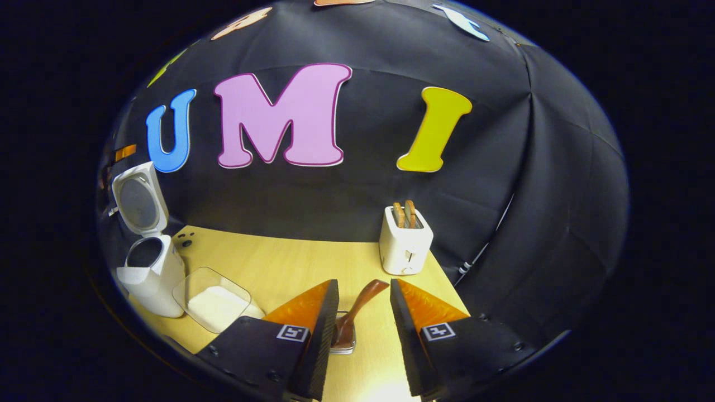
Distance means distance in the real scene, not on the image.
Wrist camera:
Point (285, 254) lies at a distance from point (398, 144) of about 50.1 centimetres.
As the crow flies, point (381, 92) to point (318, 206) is 39.3 centimetres.
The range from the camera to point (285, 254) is 52.3 centimetres.
